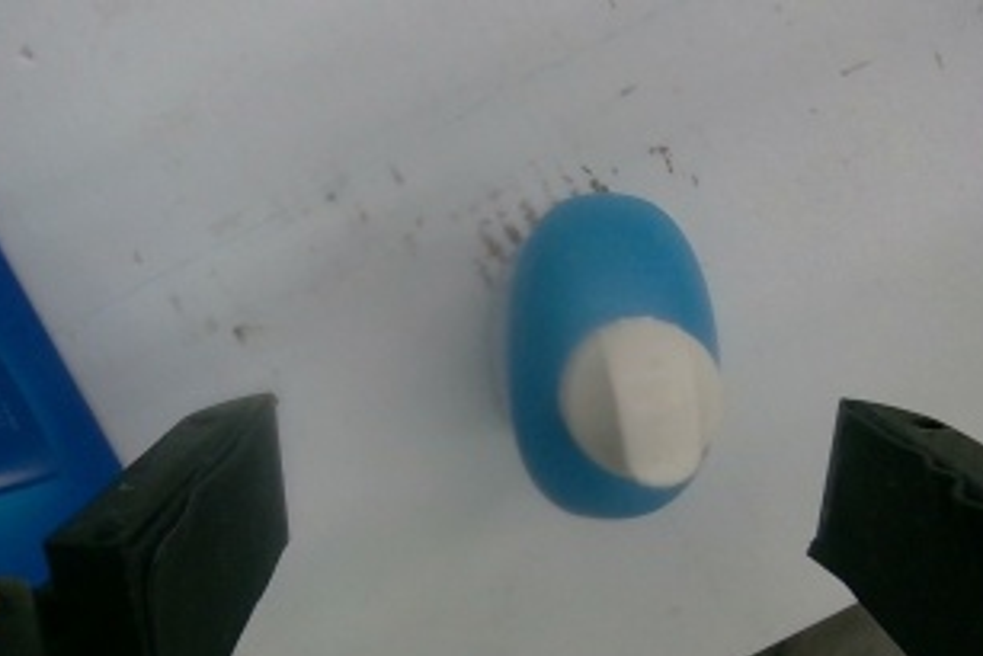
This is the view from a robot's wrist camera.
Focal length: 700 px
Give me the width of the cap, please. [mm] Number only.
31

